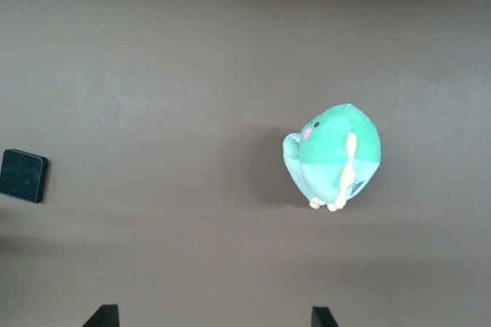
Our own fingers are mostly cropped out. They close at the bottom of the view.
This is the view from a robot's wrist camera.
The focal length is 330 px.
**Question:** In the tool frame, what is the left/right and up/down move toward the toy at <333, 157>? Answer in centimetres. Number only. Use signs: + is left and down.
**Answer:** -12.6, -7.7

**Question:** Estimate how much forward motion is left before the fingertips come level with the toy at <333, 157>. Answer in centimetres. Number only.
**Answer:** 24.3

